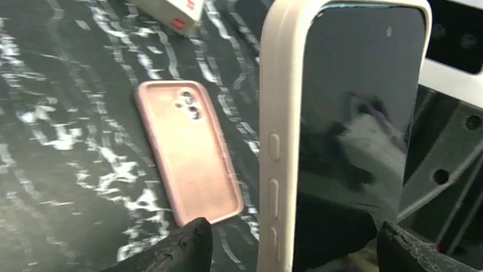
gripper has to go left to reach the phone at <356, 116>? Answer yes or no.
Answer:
no
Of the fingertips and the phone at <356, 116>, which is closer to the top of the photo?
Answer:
the phone at <356, 116>
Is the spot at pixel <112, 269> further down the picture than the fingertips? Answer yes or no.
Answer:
yes
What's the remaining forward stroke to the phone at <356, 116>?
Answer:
0.3 in
